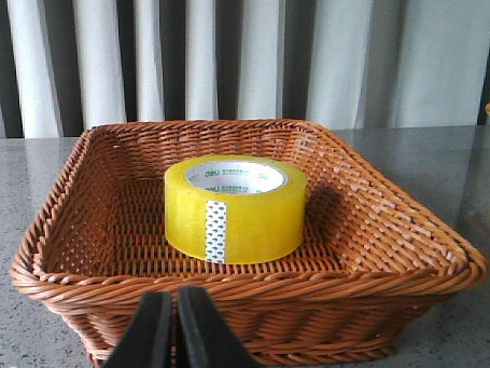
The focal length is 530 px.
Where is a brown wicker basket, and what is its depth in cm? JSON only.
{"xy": [375, 260], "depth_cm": 34.6}
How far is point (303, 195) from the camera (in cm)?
38.8
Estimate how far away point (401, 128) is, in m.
0.790
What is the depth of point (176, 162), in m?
0.552
